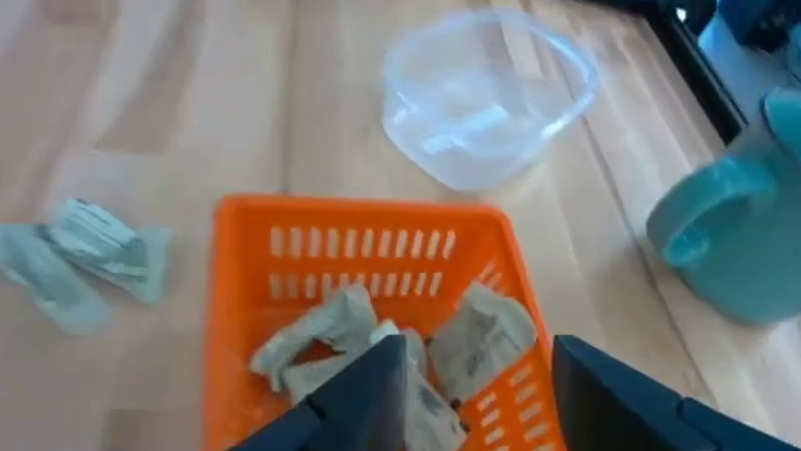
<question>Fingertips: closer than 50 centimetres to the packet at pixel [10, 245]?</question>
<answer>Yes.</answer>
